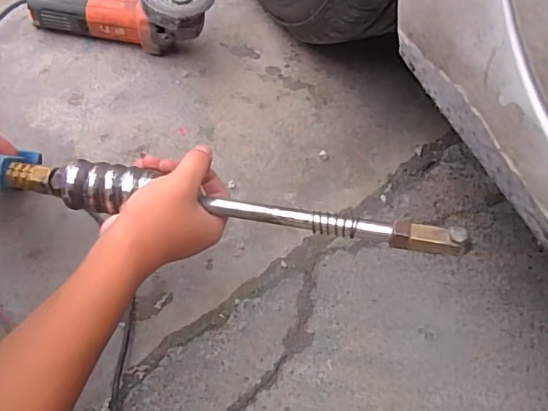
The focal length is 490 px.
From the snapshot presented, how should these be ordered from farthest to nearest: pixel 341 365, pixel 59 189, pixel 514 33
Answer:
1. pixel 341 365
2. pixel 59 189
3. pixel 514 33

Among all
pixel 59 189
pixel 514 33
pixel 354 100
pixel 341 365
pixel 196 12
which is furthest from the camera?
pixel 354 100

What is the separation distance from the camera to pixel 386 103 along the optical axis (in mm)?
728

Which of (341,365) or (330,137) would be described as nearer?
(341,365)

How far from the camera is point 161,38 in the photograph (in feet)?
2.25

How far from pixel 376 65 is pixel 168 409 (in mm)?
559

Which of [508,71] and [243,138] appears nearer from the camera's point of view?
[508,71]

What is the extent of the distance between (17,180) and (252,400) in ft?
1.03

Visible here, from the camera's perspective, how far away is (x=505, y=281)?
584 mm

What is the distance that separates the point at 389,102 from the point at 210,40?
0.28 m

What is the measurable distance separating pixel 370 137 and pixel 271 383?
369mm

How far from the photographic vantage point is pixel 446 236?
0.39 m

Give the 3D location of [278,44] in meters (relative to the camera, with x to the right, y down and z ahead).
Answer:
(0.005, -0.246, 0.761)

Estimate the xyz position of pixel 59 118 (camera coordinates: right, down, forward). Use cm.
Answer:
(-29.5, -12.0, 65.4)

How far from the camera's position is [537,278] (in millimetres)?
587

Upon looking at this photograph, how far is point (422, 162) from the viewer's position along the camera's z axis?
2.239 ft

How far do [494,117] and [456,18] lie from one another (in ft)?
0.24

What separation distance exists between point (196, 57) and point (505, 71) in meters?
0.50

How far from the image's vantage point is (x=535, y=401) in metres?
0.52

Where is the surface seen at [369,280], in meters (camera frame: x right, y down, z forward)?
(0.107, 0.086, 0.569)

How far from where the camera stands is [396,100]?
0.73 metres

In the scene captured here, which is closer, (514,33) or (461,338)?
(514,33)

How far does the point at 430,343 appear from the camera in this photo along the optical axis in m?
0.54
